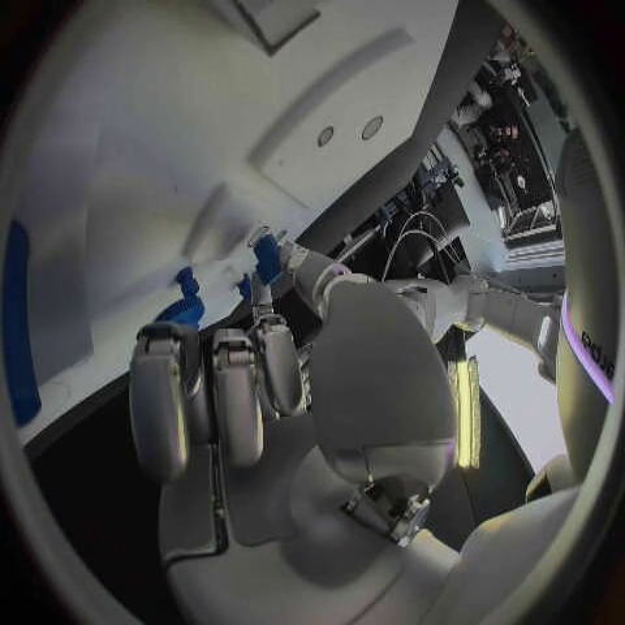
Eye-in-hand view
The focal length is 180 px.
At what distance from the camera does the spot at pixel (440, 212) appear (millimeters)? about 1042 mm
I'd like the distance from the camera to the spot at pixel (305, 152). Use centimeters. about 9.4 cm
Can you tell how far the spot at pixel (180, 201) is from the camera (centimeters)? about 6.7 cm
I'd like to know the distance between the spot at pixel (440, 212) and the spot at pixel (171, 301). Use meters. about 1.592 m
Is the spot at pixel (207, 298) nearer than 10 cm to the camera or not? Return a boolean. false
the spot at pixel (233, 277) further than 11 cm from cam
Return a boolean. true
